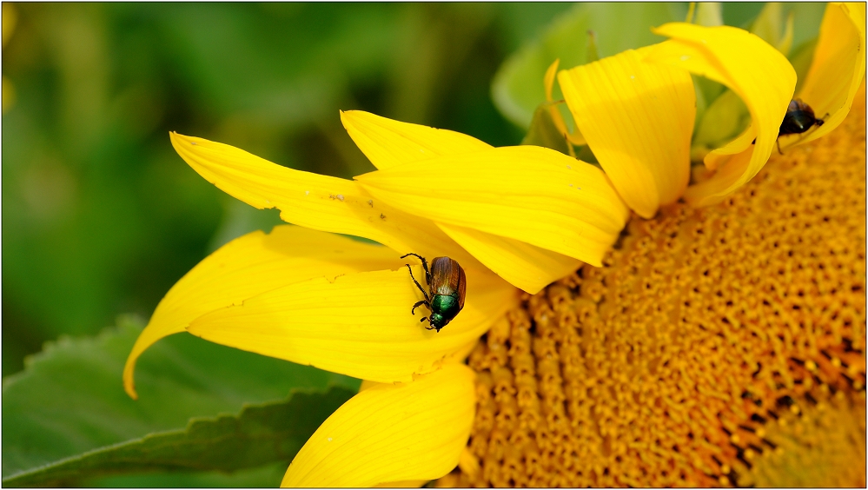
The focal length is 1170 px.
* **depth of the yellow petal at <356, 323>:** 18.2 centimeters
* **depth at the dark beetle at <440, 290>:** 17.8 centimeters
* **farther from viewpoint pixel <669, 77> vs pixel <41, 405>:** Pixel <41, 405>
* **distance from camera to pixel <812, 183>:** 20.3 centimeters
